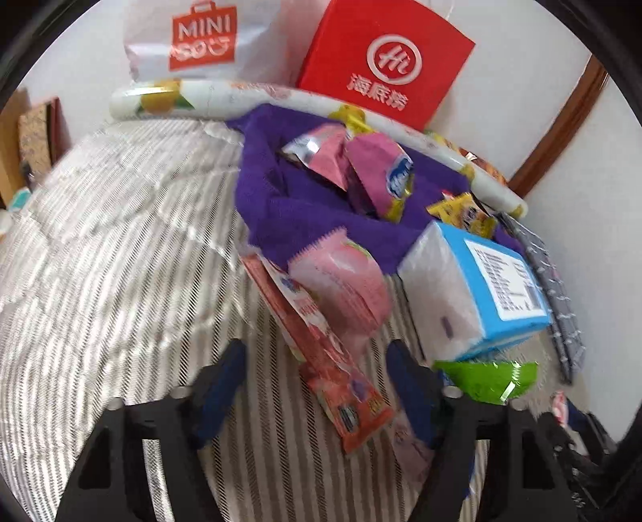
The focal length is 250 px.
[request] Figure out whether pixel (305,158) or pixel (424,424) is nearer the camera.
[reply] Pixel (424,424).
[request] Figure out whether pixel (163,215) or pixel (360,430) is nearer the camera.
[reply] Pixel (360,430).
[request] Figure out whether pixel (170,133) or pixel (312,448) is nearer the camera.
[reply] Pixel (312,448).
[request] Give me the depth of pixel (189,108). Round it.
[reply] 22 centimetres.
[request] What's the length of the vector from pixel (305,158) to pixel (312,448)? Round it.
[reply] 22 centimetres.
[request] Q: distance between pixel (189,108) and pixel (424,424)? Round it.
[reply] 36 centimetres.
